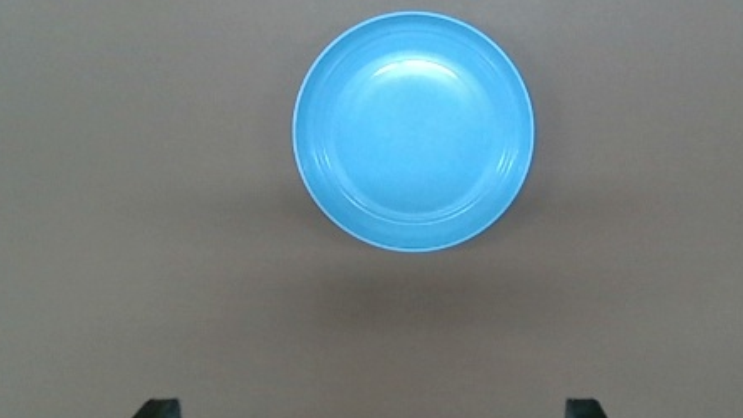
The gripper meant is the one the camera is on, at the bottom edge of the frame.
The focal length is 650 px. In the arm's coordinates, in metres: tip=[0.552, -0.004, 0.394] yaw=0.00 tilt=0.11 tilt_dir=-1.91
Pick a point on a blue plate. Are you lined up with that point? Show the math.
Blue plate: at (413, 133)
Going straight down, the gripper lands at: (420, 152)
Error right in the image ≈ -0.006 m
Error up in the image ≈ 0.016 m
Image right, in the arm's axes = (cos(yaw), sin(yaw)) = (cos(0.00), sin(0.00)) = (1.000, 0.000)
Image up, in the arm's axes = (-sin(yaw), cos(yaw)) = (0.000, 1.000)
Move = error right × image right + error up × image up = -0.006 × (1.000, 0.000) + 0.016 × (0.000, 1.000) = (-0.006, 0.016) m
Goal = tip + move = (0.552, -0.004) + (-0.006, 0.016) = (0.546, 0.012) m
Distance to move = √((-0.006)² + 0.016²) = 0.017 m
Lined up (within 0.02 m)? 0.017 < 0.02, so yes
